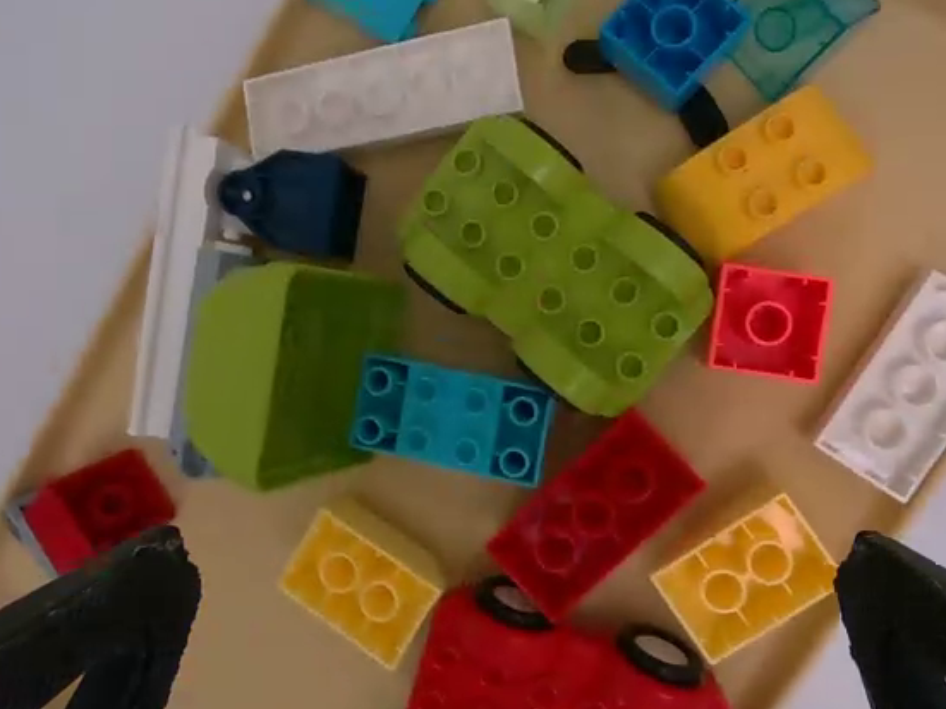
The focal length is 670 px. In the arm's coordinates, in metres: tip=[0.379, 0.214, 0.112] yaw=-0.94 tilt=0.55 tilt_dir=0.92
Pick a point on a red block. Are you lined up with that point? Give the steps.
Red block: pixel (627, 484)
Spot straight below the gripper: (577, 462)
Gap right in the picture ≈ 0.015 m
Gap up in the picture ≈ -0.007 m
Picture right, in the arm's axes = (cos(yaw), sin(yaw)) = (cos(-0.94), sin(-0.94)) = (0.590, -0.808)
Picture up, in the arm's axes = (-sin(yaw), cos(yaw)) = (0.808, 0.590)
Move = gap right * picture right + gap up * picture up = 0.015 * (0.590, -0.808) + (-0.007) * (0.808, 0.590) = (0.003, -0.016) m
Goal = tip + move = (0.379, 0.214) + (0.003, -0.016) = (0.382, 0.198) m
Length of the move = sqrt(0.003^2 + (-0.016)^2) = 0.016 m
Lined up (within 0.02 m)? 0.016 < 0.02, so yes
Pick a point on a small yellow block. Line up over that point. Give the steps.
Small yellow block: pixel (764, 567)
Spot straight below the gripper: (577, 462)
Gap right in the picture ≈ 0.055 m
Gap up in the picture ≈ -0.030 m
Picture right, in the arm's axes = (cos(yaw), sin(yaw)) = (cos(-0.94), sin(-0.94)) = (0.590, -0.808)
Picture up, in the arm's axes = (-sin(yaw), cos(yaw)) = (0.808, 0.590)
Move = gap right * picture right + gap up * picture up = 0.055 * (0.590, -0.808) + (-0.030) * (0.808, 0.590) = (0.008, -0.062) m
Goal = tip + move = (0.379, 0.214) + (0.008, -0.062) = (0.387, 0.152) m
Length of the move = sqrt(0.008^2 + (-0.062)^2) = 0.063 m
Lined up before moving (within 0.02 m)? 0.063 >= 0.02, so no
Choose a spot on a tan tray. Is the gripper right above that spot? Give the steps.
Tan tray: pixel (939, 90)
Spot straight below the gripper: (577, 462)
Gap right in the picture ≈ 0.116 m
Gap up in the picture ≈ 0.116 m
Picture right, in the arm's axes = (cos(yaw), sin(yaw)) = (cos(-0.94), sin(-0.94)) = (0.590, -0.808)
Picture up, in the arm's axes = (-sin(yaw), cos(yaw)) = (0.808, 0.590)
Move = gap right * picture right + gap up * picture up = 0.116 * (0.590, -0.808) + 0.116 * (0.808, 0.590) = (0.162, -0.025) m
Goal = tip + move = (0.379, 0.214) + (0.162, -0.025) = (0.541, 0.189) m
Length of the move = sqrt(0.162^2 + (-0.025)^2) = 0.164 m
Lined up (within 0.02 m)? 0.164 >= 0.02, so no
